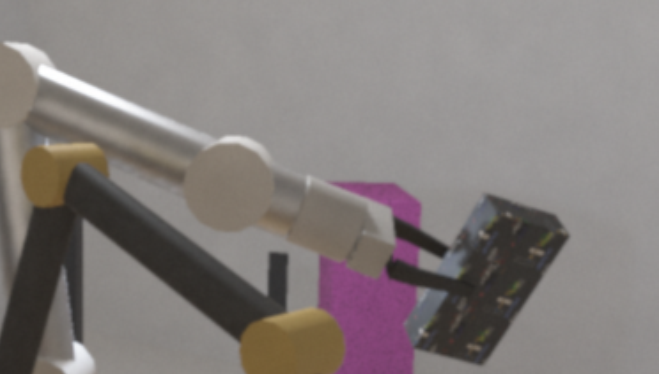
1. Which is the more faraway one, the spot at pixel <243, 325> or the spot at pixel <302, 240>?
The spot at pixel <302, 240>
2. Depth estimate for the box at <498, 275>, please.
113.1 centimetres
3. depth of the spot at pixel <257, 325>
75.5 centimetres
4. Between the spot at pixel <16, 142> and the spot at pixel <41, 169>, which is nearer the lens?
The spot at pixel <41, 169>
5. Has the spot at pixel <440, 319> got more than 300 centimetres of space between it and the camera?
No
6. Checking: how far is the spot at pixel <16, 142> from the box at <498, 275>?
52.8 centimetres
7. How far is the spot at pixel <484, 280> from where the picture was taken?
113.1 centimetres
